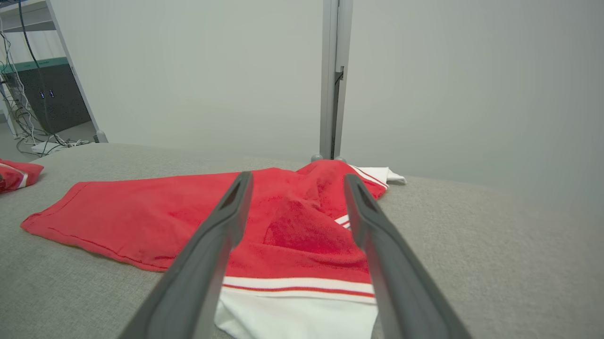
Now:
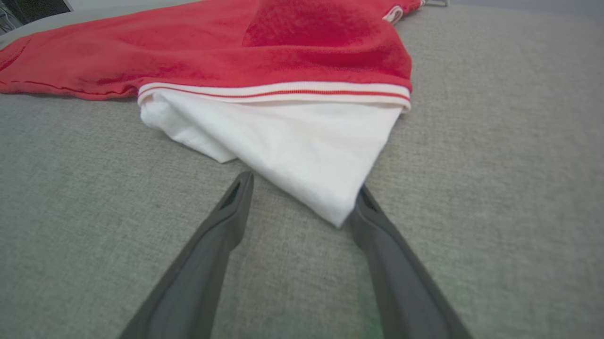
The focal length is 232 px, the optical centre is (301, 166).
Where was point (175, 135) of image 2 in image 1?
[220, 324]
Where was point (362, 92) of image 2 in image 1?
[352, 292]
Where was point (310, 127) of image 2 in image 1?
[318, 324]
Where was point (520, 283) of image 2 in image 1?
out of view
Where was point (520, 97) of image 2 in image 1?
[459, 288]
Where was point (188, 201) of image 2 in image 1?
out of view
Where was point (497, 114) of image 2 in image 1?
hidden
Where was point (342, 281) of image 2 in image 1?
out of view
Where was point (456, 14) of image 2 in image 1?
[412, 197]
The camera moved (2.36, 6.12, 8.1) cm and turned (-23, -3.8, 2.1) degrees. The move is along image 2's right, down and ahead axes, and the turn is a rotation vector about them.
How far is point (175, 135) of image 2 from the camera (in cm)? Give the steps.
Same point in image 1: (220, 324)
Lens distortion: small
Without the rotation = (220, 324) rotated by (23, 3.8, -2.1) degrees = (252, 213)
Parallax in y = 213 - 135 = 78 px
Pixels from centre = 213 - 166 = 47 px
Depth = (focal length * move down - pixels from centre * move ahead) / parallax = (232 * 6.12 - 47 * 8.1) / 78 = (1419.84 - 380.7) / 78 = 1039.14 / 78 = 13.3 cm
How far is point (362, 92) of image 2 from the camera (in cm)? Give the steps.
Same point in image 1: (352, 292)
Lens distortion: small
Without the rotation = (352, 292) rotated by (23, 3.8, -2.1) degrees = (364, 187)
Parallax in y = 187 - 92 = 95 px
Pixels from centre = 187 - 166 = 21 px
Depth = (focal length * move down - pixels from centre * move ahead) / parallax = (232 * 6.12 - 21 * 8.1) / 95 = (1419.84 - 170.1) / 95 = 1249.74 / 95 = 13.2 cm
